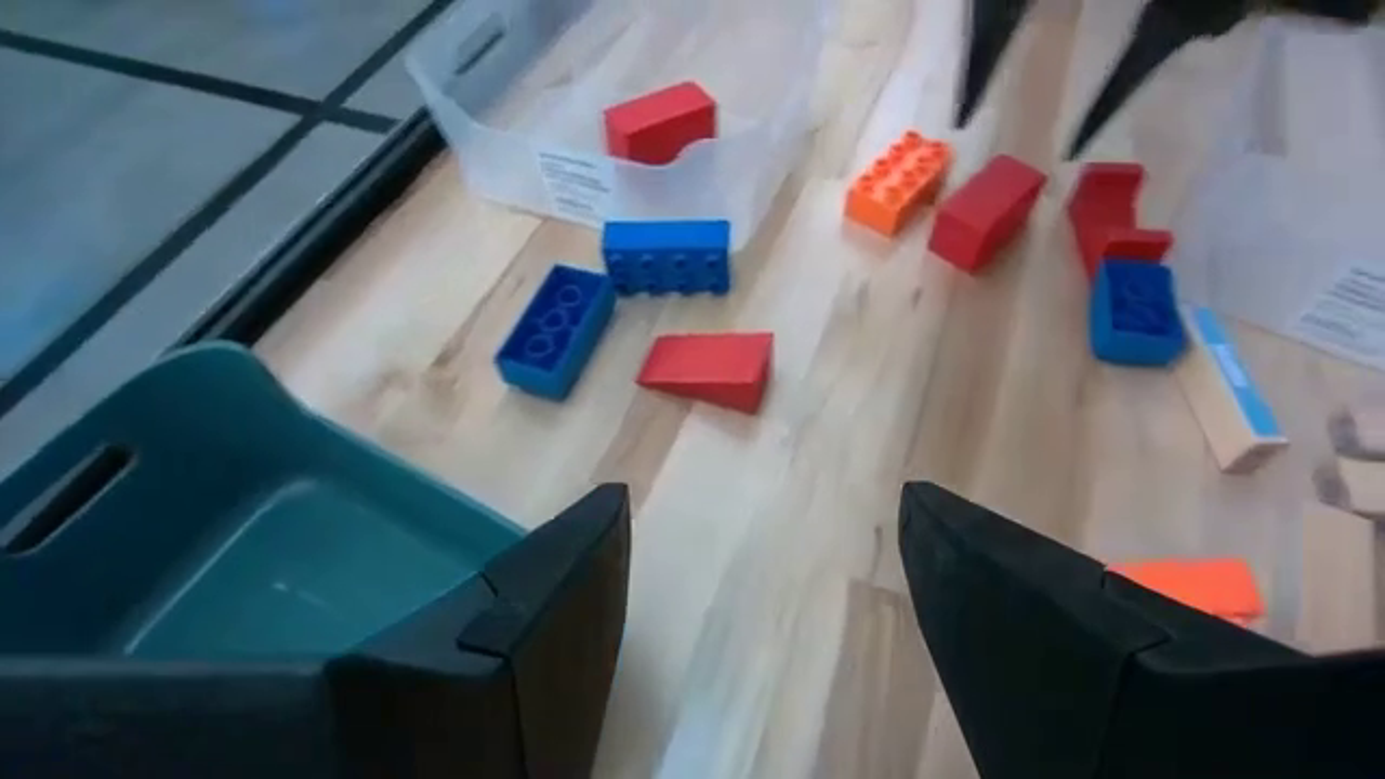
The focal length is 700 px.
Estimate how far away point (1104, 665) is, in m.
0.06
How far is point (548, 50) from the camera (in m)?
0.49
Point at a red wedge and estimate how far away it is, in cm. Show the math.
Location: (708, 368)
Edges: (698, 399), (714, 334)
Size in the image = √((714 − 698)² + (399 − 334)²) = 67 px
Physical size ≈ 3.2 cm
Depth = focal length × physical size / size in the image = 700 × 3.2 / 67 = 33.4 cm
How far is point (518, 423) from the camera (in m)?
0.33
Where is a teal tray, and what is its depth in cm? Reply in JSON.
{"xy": [217, 520], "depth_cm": 28.9}
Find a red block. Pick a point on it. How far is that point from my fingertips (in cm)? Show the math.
Where the fingertips would meet: at (764, 519), depth ≈ 11.0 cm
Red block: at (661, 122), depth ≈ 39.2 cm
Ahead = object depth − fingertip depth = 39.2 − 11.0 = 28.2 cm
Right of the fingertips ≈ -3.2 cm
Down from the fingertips ≈ -17.3 cm
Straight-line distance = √(ahead² + right² + down²) = √(28.2² + (-3.2)² + (-17.3)²) = 33.2 cm
